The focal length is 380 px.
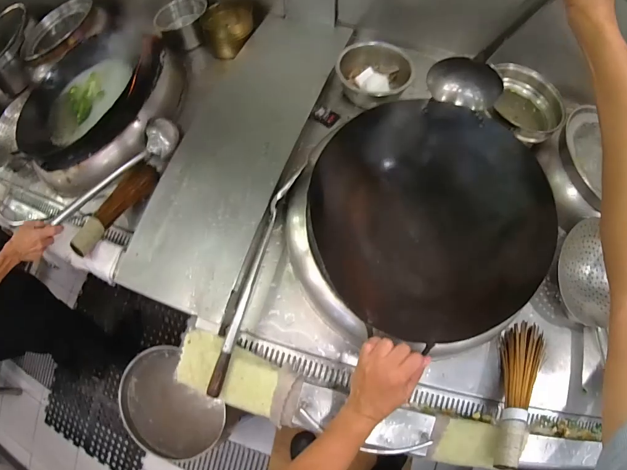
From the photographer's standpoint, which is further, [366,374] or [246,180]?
[246,180]

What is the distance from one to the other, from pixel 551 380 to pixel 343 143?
0.704 meters

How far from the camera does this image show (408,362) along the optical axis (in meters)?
0.488

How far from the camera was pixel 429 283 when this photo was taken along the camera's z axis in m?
0.612

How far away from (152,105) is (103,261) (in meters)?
0.426

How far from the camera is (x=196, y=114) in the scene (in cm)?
98.1

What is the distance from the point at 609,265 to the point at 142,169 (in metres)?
0.988

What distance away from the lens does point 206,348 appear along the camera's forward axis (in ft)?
2.317

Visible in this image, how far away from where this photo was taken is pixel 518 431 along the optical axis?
1.885 ft

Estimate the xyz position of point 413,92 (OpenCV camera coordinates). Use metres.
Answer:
(0.274, -0.410, 0.996)

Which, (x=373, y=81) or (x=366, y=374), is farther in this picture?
(x=373, y=81)

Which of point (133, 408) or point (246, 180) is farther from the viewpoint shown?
point (133, 408)

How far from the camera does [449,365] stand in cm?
73.2

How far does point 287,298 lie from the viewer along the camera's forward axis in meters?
0.796

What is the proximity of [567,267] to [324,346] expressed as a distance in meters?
0.584

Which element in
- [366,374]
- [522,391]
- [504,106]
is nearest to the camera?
[366,374]

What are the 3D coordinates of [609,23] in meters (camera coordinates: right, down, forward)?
(0.250, -0.194, 0.216)

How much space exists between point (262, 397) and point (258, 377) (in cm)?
3.9

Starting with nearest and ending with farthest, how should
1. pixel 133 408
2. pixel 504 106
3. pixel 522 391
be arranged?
pixel 522 391, pixel 504 106, pixel 133 408

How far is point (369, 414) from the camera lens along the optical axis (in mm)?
495

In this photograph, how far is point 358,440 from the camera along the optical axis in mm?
473

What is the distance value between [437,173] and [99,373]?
1.796 m

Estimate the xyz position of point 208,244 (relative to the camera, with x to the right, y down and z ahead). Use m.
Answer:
(-0.227, 0.019, 0.794)
